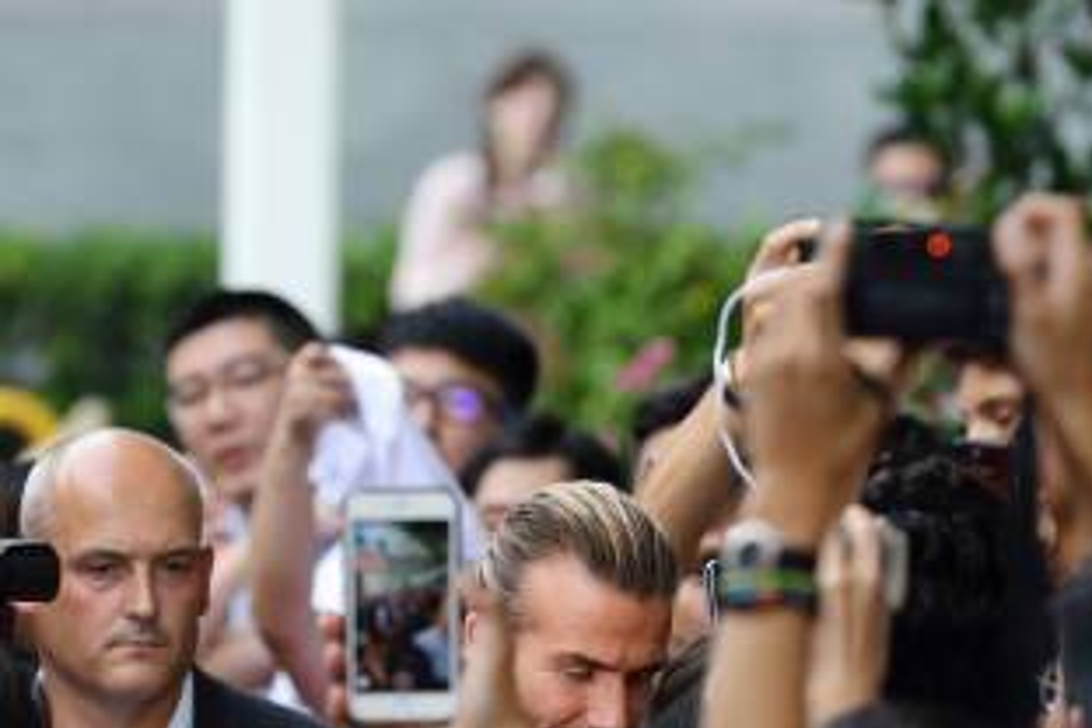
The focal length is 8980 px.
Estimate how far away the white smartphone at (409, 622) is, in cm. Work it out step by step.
Opposite edges: (398, 489), (398, 727)
Physical size across the line of sight ≈ 26.3 cm
Size in the image = 727 - 489 = 238 px
Distance = focal length × physical size / size in the image = 8980 × 26.3 / 238 = 992.3 cm
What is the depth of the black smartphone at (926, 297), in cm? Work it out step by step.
Opposite edges: (842, 290), (1009, 290)
Physical size across the line of sight ≈ 14.4 cm
Size in the image = 1009 - 842 = 167 px
Distance = focal length × physical size / size in the image = 8980 × 14.4 / 167 = 774.3 cm
